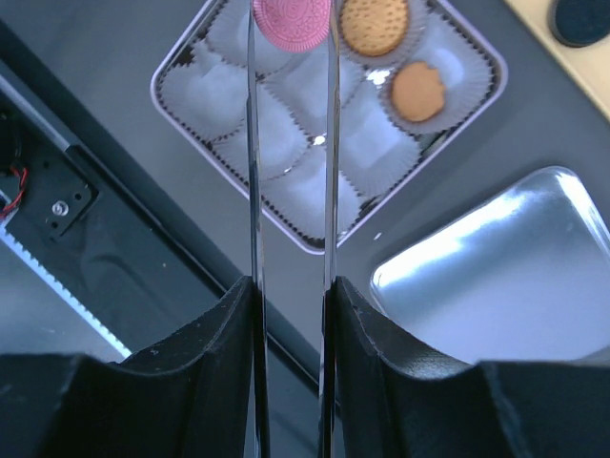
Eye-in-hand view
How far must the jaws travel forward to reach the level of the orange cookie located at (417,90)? 17.4 centimetres from the fingertips.
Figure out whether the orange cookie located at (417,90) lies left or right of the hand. Right, judging by the image.
